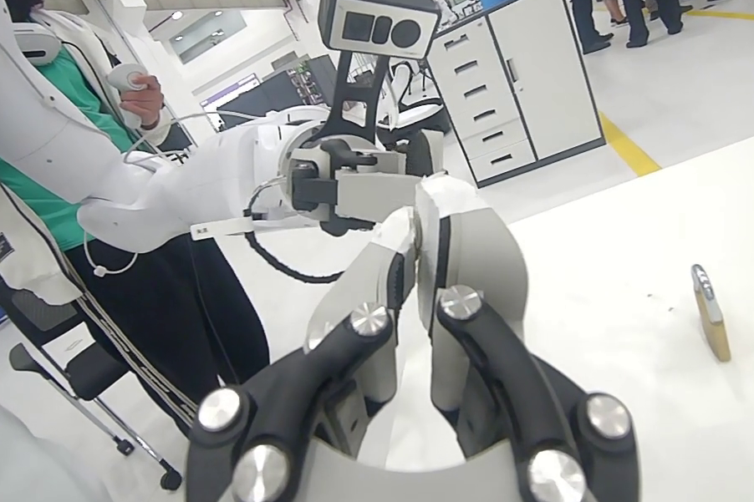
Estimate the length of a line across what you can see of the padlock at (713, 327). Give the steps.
Physical span ≈ 7.0 cm
Endpoints: (699, 264), (722, 362)
Span in the image = sqrt((722 - 699)^2 + (362 - 264)^2) = 101 px
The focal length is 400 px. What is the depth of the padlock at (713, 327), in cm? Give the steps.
Distance = focal length * physical span / span in the image = 400 * 7.0 / 101 = 27.7 cm
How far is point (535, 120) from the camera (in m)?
2.163
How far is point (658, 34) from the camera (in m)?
3.680
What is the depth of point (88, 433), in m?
1.943
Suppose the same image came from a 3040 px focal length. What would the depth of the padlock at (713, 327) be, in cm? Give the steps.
Distance = focal length * physical span / span in the image = 3040 * 7.0 / 101 = 210.7 cm
